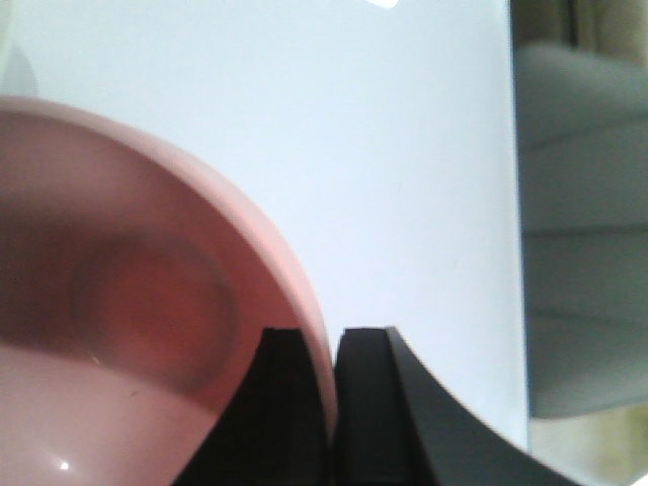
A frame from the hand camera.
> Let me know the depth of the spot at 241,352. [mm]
149 mm
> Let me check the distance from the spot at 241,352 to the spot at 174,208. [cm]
4.7 cm
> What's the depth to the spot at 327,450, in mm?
77 mm
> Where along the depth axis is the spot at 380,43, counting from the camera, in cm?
53.3 cm
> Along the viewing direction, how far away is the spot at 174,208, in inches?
5.5 in
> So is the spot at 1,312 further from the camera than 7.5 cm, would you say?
yes
